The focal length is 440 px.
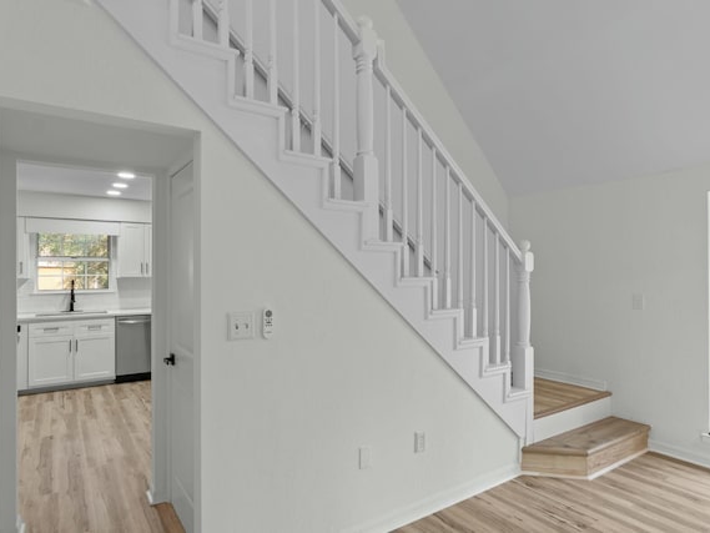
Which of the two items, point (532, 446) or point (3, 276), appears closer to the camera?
point (3, 276)

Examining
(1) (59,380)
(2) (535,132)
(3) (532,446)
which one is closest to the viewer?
(3) (532,446)

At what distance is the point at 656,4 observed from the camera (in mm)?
2577

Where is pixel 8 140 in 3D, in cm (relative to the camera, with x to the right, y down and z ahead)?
(-162, -59, 200)

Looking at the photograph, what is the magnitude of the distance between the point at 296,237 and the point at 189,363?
2.96 feet

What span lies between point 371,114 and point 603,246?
8.35 feet

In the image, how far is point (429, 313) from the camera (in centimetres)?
250

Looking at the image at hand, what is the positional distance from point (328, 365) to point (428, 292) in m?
0.73

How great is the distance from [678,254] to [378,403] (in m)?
2.59

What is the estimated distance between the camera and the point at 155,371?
2.61 meters

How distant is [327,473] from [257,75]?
88.2 inches

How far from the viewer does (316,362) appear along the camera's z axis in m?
2.10

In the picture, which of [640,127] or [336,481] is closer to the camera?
[336,481]

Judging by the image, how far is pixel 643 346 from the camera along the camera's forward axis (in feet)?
11.5

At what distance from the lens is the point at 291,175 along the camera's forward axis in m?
2.01

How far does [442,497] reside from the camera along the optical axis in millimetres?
2580

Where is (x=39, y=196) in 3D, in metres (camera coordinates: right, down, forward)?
(-3.91, -0.86, 5.30)

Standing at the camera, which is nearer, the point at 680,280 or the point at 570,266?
the point at 680,280

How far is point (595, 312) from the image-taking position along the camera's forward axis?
3.78 m

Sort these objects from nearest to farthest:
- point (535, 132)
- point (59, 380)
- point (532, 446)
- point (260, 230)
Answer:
point (260, 230) < point (532, 446) < point (535, 132) < point (59, 380)

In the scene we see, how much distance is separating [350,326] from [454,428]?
3.36ft

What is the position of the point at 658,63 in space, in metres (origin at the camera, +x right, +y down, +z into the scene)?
(1.90, -1.28, 2.80)

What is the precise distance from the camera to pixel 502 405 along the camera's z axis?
2.88 meters
